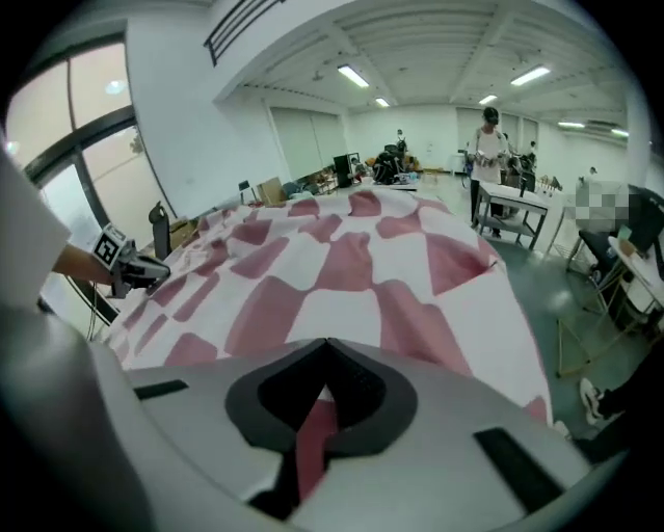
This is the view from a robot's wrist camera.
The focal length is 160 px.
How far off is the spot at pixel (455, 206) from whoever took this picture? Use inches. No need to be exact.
100 inches
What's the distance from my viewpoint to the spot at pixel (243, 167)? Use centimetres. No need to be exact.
231 centimetres
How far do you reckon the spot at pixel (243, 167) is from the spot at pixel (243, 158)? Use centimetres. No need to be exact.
18 centimetres
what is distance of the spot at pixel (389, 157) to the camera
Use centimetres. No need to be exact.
129 centimetres
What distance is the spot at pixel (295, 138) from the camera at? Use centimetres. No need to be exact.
327 centimetres
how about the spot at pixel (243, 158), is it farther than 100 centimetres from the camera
Yes
